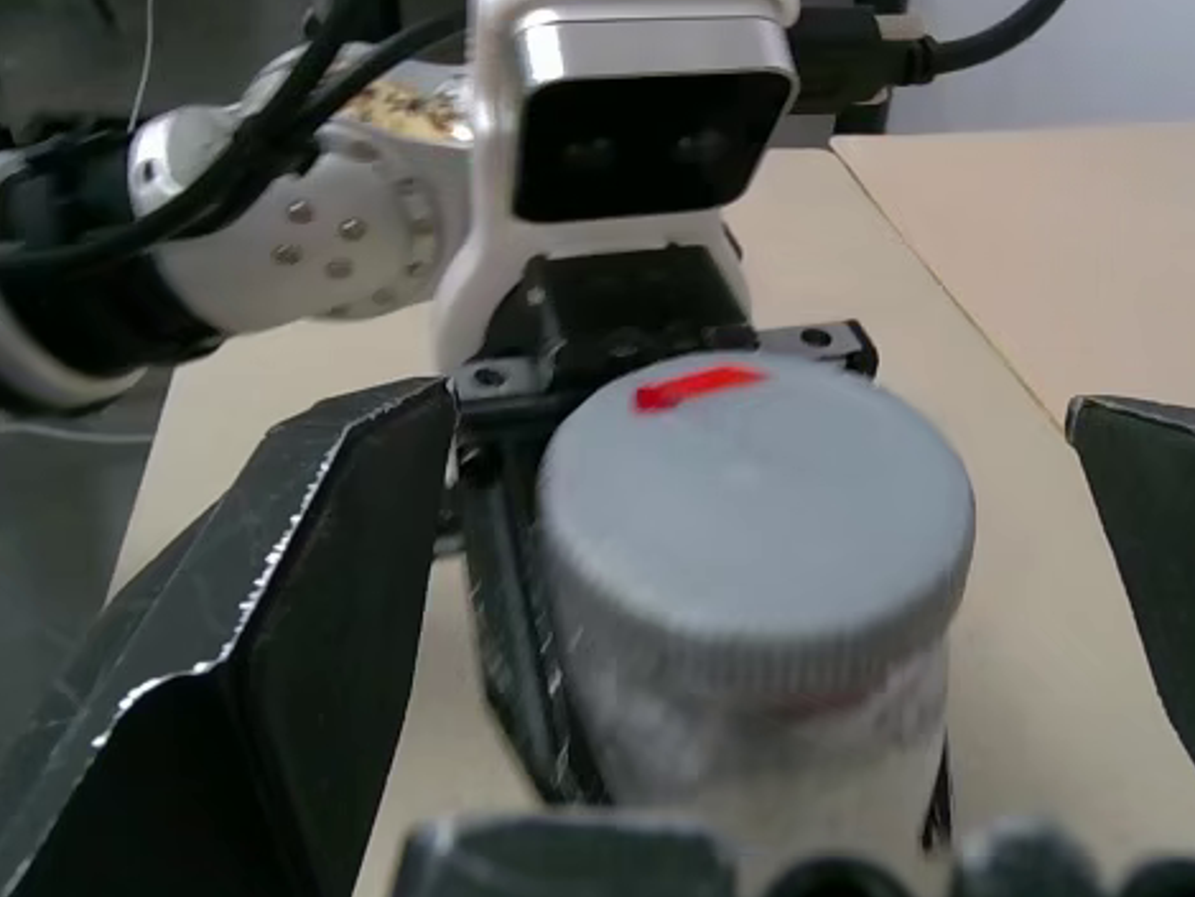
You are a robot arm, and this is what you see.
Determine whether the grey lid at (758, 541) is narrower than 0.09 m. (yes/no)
Yes.
